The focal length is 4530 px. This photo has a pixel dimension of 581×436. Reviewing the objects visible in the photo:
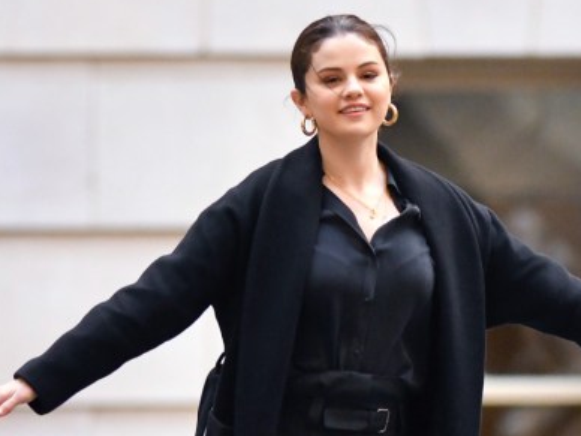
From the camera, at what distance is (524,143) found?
1818cm

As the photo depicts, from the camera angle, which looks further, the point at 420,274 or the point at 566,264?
the point at 566,264

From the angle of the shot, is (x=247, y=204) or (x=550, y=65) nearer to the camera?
(x=247, y=204)

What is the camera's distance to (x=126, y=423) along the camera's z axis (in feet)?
57.6

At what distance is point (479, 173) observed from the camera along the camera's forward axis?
18.2 m

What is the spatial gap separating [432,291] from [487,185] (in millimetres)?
7018

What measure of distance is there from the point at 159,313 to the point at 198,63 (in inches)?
259

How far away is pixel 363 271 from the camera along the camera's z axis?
11.0 meters

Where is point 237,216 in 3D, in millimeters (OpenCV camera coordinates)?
(-132, -4, 11222)

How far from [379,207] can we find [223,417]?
66 centimetres

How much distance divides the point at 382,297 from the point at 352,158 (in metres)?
0.50

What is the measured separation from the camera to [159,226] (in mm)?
17603

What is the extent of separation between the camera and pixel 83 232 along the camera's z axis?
694 inches

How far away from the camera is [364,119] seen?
36.6 ft

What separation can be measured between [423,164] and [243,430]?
7.41 meters

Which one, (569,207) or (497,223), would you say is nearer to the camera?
(497,223)

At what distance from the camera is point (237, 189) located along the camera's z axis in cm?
1134

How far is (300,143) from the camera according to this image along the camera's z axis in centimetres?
1774

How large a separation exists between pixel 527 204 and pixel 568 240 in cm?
22

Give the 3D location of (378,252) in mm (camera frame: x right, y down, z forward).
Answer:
(214, 84, 11084)

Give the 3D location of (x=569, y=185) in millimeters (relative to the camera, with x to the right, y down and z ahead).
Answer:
(1123, -133, 18222)
